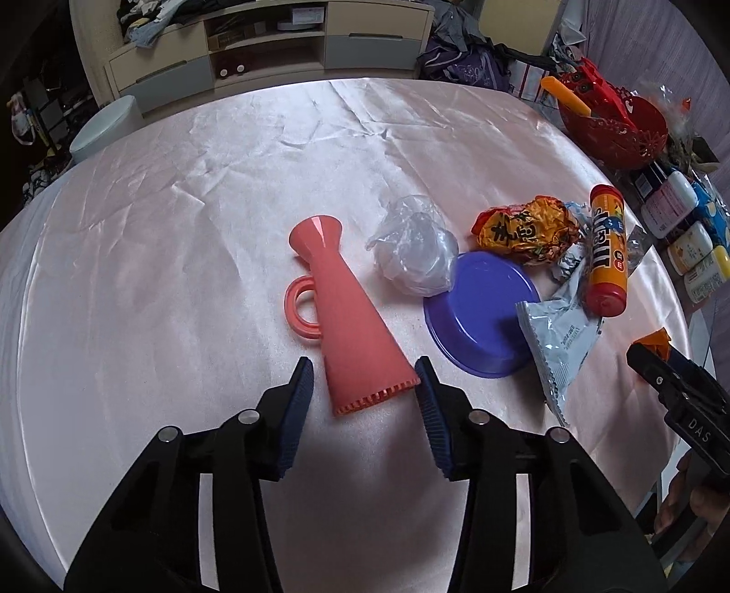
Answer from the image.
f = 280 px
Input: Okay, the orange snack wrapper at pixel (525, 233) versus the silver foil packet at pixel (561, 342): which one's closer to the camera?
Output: The silver foil packet
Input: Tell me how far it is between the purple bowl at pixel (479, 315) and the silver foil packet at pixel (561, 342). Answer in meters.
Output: 0.046 m
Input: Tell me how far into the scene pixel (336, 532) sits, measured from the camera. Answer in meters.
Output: 0.095 m
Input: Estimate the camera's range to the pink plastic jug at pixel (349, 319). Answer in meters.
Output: 0.116 m
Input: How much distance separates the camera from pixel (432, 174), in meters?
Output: 0.200 m
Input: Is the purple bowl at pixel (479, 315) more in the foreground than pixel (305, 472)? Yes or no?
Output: No
